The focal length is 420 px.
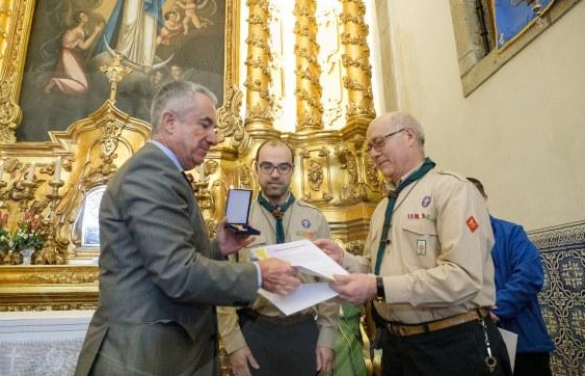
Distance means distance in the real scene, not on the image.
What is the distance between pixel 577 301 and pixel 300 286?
2192 millimetres

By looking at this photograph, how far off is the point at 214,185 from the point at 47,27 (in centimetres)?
357

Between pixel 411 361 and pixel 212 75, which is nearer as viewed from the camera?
pixel 411 361

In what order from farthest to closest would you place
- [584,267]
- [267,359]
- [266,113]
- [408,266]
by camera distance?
[266,113] → [584,267] → [267,359] → [408,266]

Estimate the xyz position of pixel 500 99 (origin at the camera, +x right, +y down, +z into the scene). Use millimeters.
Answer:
(1768, -753, 3554)

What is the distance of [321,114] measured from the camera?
19.7 feet

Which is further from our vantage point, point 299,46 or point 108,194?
point 299,46

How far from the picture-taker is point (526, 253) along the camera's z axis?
87.7 inches

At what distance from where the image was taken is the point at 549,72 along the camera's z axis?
3029 millimetres

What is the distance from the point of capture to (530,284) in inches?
84.3

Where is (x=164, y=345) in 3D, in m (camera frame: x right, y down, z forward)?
(-0.39, 0.48, 1.25)

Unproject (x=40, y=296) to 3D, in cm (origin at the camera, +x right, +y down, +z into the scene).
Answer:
(-273, 118, 447)

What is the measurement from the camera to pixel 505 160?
11.2 feet

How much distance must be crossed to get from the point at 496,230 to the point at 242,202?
1.50 meters

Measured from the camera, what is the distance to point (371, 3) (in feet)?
21.9

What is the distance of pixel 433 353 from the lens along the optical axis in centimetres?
150

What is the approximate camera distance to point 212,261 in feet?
4.28

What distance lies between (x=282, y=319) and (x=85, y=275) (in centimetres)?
341

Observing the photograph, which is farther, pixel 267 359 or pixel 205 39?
pixel 205 39

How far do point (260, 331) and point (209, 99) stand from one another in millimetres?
1212

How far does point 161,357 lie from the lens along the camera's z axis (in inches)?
48.6

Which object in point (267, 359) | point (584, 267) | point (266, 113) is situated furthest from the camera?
point (266, 113)

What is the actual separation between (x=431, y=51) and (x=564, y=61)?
6.82 ft
